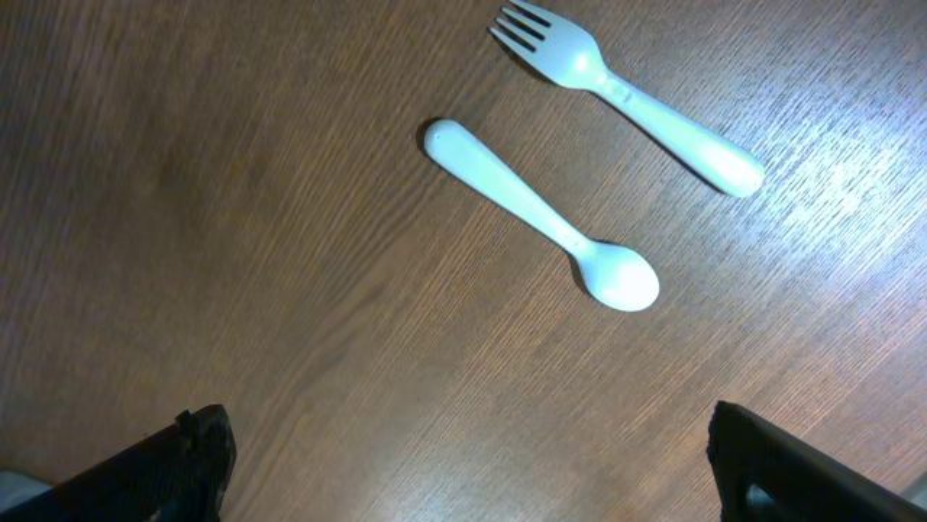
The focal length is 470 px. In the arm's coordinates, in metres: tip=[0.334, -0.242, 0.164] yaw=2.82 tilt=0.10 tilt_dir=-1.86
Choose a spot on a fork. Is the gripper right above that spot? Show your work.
Fork: pixel (558, 48)
Where the gripper would land: (462, 220)
Offset right in the picture ≈ 0.044 m
Offset up in the picture ≈ 0.085 m
Picture right, in the arm's axes = (cos(yaw), sin(yaw)) = (cos(2.82), sin(2.82)) = (-0.949, 0.316)
Picture up, in the arm's axes = (-sin(yaw), cos(yaw)) = (-0.316, -0.949)
Move = offset right · picture right + offset up · picture up = 0.044 · (-0.949, 0.316) + 0.085 · (-0.316, -0.949) = (-0.069, -0.067) m
Goal = tip + move = (0.334, -0.242) + (-0.069, -0.067) = (0.265, -0.309) m
Distance to move = √((-0.069)² + (-0.067)²) = 0.096 m
Lined up (within 0.02 m)? 0.096 ≥ 0.02, so no
